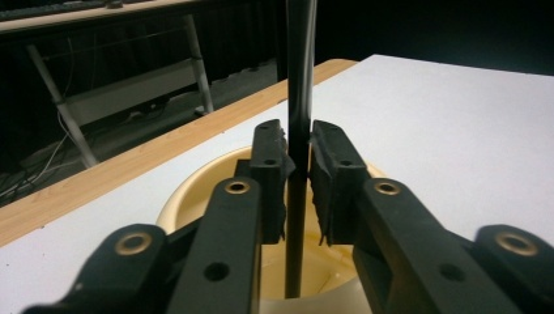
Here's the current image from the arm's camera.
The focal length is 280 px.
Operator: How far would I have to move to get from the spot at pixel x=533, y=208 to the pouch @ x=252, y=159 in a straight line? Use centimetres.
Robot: Pouch not visible
